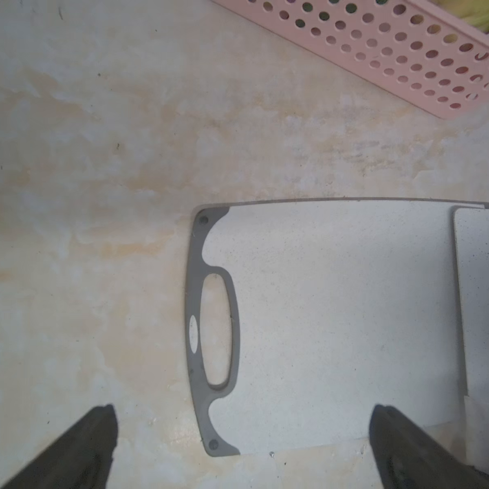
Horizontally, the pale grey-white plastic cutting board seen at x=338, y=274 is offset from the gripper to the right.
Compared with the jaws, the pink basket seen at x=444, y=65 is off to the right.
Seen from the wrist camera, the pink basket seen at x=444, y=65 sits off the gripper axis vertically, at 11.4 centimetres up.
From the viewpoint of this photo, the pale grey-white plastic cutting board seen at x=338, y=274 is 25.1 centimetres away.
The approach-axis offset between the TCP and the pink basket seen at x=444, y=65 is 19.3 centimetres.
